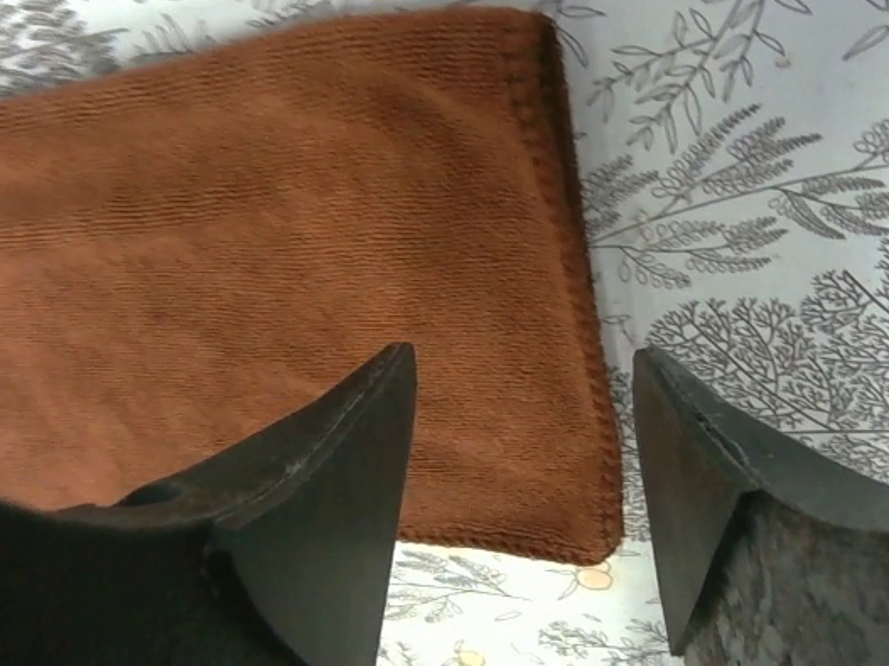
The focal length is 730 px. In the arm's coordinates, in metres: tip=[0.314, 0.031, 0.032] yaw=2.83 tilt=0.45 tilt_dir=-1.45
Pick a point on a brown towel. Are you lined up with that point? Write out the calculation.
Brown towel: pixel (118, 253)
Spot straight below the gripper: (546, 294)
Error right in the image ~ -0.118 m
Error up in the image ~ -0.002 m
Image right, in the arm's axes = (cos(yaw), sin(yaw)) = (cos(2.83), sin(2.83)) = (-0.952, 0.307)
Image up, in the arm's axes = (-sin(yaw), cos(yaw)) = (-0.307, -0.952)
Move = error right * image right + error up * image up = -0.118 * (-0.952, 0.307) + (-0.002) * (-0.307, -0.952) = (0.113, -0.034) m
New position = tip + move = (0.314, 0.031) + (0.113, -0.034) = (0.427, -0.003) m
Distance to move = sqrt(0.113**2 + (-0.034)**2) = 0.118 m
Lined up (within 0.02 m)? 0.118 >= 0.02, so no
